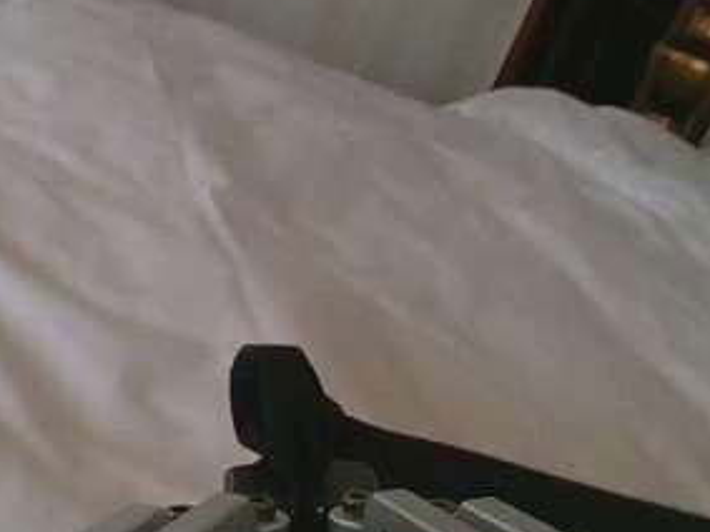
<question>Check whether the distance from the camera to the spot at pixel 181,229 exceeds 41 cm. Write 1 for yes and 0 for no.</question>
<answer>1</answer>
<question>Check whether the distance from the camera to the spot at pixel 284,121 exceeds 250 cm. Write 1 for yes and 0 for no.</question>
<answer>0</answer>
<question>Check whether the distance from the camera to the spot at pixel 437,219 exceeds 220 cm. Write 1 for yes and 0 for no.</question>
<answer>0</answer>
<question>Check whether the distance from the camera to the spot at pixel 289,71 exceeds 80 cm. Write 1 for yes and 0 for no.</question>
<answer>1</answer>
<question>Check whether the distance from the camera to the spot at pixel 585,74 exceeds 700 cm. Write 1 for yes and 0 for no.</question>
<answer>0</answer>
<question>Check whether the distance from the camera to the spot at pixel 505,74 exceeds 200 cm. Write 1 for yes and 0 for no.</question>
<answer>1</answer>
